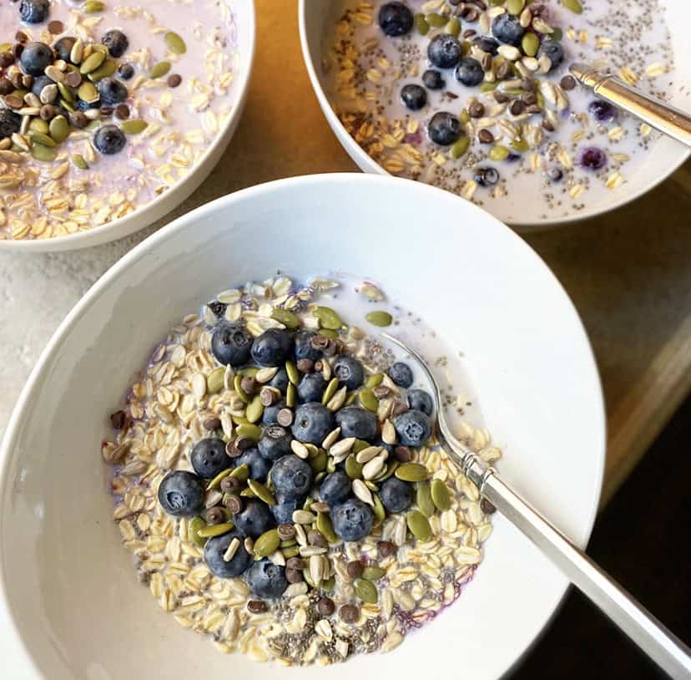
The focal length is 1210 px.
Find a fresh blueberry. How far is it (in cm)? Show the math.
Position in the image: (219, 551)
Endpoints: (206, 543), (248, 568)
Size in pixels = sqrt((248 - 206)^2 + (568 - 543)^2) = 49 px
Actual size ≈ 1.5 cm
Distance = focal length * actual size / size in pixels = 1210 * 1.5 / 49 = 37.0 cm
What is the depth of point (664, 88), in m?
0.444
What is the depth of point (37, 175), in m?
0.418
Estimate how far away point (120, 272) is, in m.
0.362
